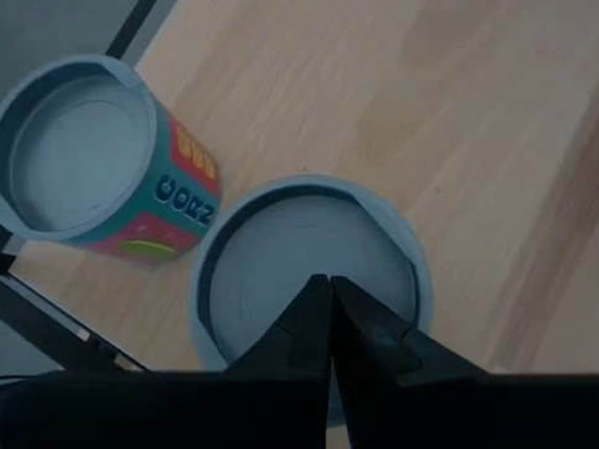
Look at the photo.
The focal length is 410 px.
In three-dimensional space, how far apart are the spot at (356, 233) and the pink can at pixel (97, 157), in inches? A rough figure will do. 3 in.
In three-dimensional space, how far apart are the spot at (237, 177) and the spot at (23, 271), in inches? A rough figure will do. 4 in.
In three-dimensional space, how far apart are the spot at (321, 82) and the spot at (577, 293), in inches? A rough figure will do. 9 in.
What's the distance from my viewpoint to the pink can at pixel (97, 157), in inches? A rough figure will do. 5 in.
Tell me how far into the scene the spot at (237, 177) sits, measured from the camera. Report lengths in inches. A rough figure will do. 7 in.
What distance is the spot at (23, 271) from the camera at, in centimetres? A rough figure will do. 19 cm.
